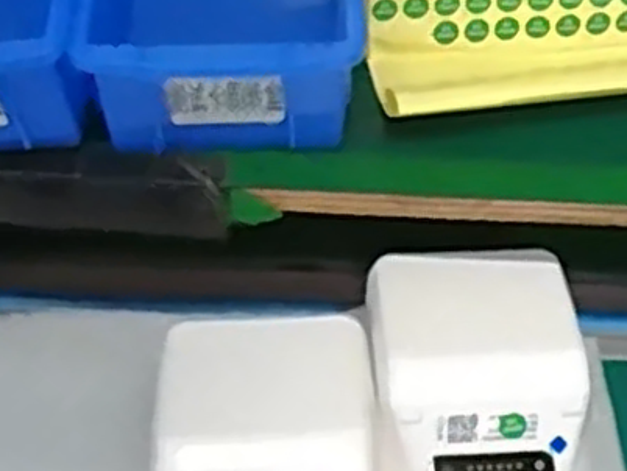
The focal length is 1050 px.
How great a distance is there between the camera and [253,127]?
373 mm

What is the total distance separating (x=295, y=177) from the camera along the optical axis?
0.380 m

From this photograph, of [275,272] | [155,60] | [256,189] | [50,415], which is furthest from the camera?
[275,272]

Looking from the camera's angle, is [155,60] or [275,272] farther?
[275,272]

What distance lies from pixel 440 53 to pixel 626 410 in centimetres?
17.0

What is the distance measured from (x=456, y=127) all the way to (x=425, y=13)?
47mm

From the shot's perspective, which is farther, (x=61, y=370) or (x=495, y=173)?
(x=61, y=370)

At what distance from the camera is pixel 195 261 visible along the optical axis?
0.490 m

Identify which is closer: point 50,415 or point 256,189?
point 256,189

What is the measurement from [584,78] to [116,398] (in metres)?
0.220

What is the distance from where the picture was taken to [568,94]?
1.261 ft

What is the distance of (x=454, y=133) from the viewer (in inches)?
15.42

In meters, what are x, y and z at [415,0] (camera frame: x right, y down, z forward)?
(0.039, -0.089, 0.396)

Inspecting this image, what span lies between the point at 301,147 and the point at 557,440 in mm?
140

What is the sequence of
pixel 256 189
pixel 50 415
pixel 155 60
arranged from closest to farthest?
pixel 155 60, pixel 256 189, pixel 50 415

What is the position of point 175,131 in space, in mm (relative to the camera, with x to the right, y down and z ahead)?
(-49, -37, 374)

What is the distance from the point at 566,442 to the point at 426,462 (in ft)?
0.168

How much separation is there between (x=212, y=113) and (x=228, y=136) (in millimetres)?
13

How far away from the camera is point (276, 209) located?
0.383 metres

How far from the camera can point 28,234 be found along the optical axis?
0.485 metres

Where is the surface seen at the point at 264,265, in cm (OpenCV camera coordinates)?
(-2.3, 1.4, 48.9)

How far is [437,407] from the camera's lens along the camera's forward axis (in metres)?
0.378

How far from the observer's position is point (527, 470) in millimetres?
378
